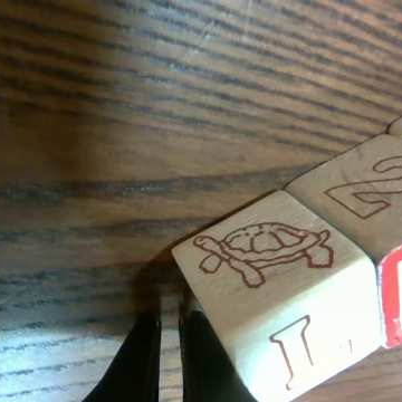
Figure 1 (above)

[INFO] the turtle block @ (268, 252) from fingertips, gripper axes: right: 2.2 cm / up: 2.9 cm / back: 0.6 cm
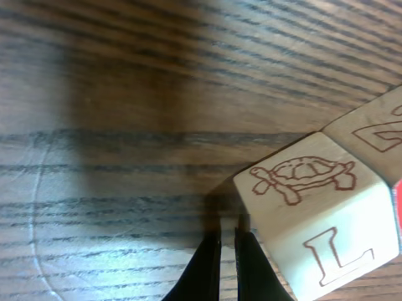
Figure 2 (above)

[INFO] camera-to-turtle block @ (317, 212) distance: 6.6 cm
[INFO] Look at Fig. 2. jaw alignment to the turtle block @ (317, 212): right: 2.3 cm / up: 3.0 cm
